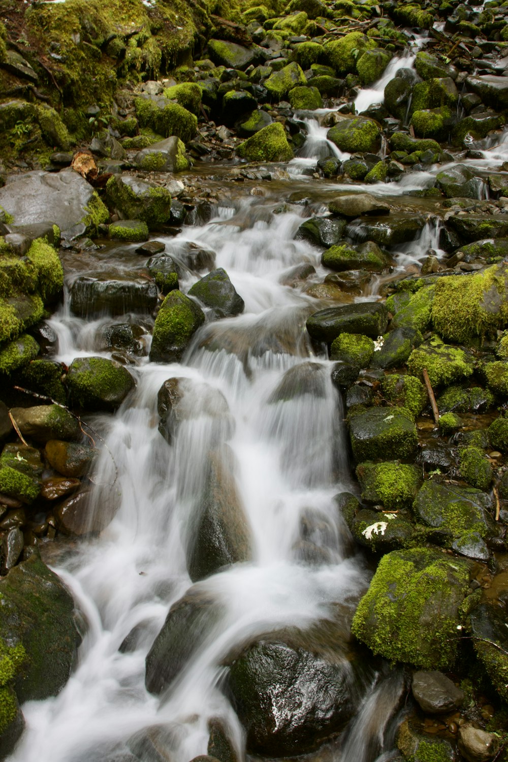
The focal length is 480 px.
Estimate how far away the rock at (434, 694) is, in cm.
276.2
